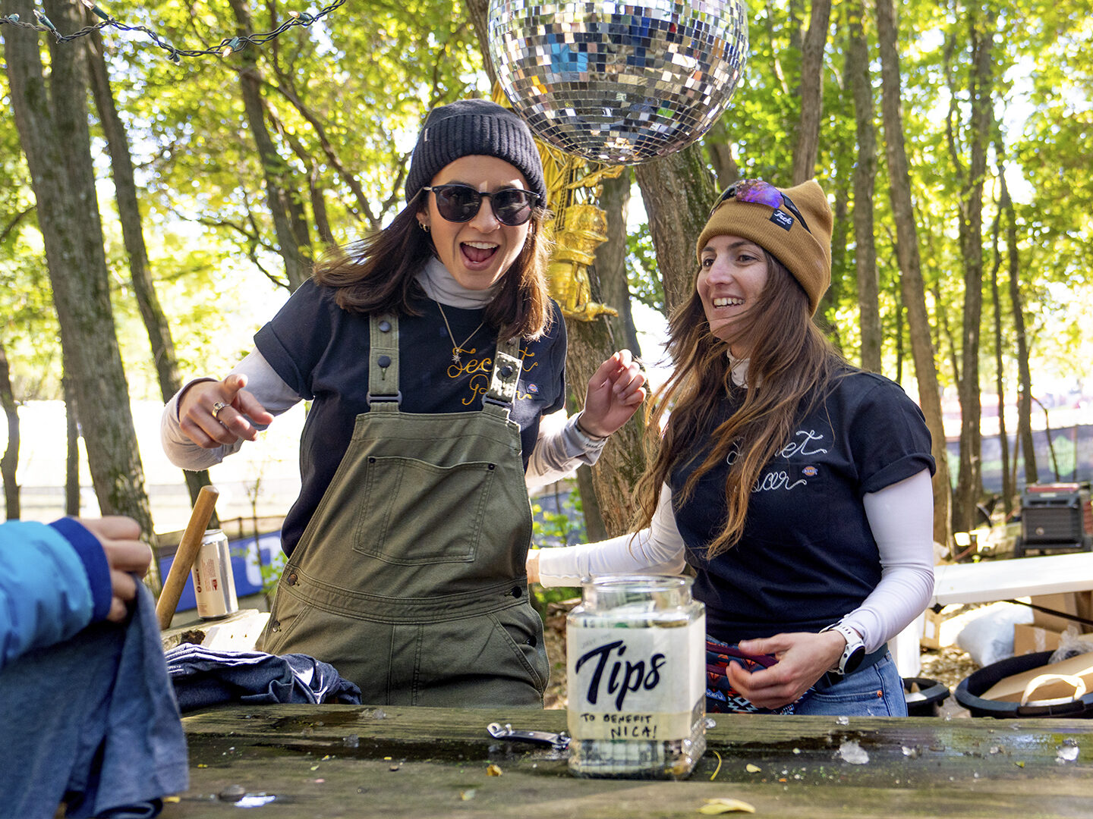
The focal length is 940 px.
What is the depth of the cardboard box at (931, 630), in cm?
709.8
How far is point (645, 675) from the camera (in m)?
1.157
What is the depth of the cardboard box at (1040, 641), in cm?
507.4
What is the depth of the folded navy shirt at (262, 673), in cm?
163.9
